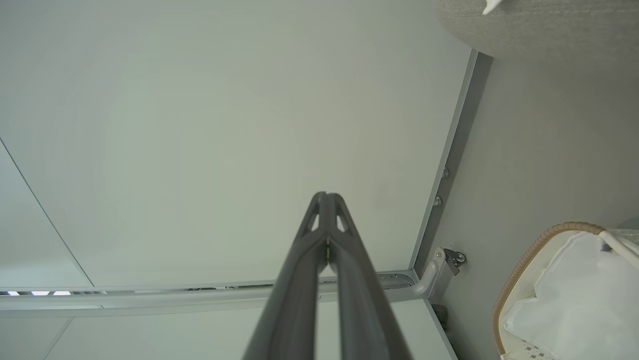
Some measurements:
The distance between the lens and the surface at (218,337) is 70.1 centimeters.
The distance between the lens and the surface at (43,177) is 61.0 centimeters.
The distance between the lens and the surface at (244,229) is 76.8 centimeters.
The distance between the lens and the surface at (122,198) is 67.3 centimeters.
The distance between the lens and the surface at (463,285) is 73.1 centimeters.
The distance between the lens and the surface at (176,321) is 73.4 centimeters.
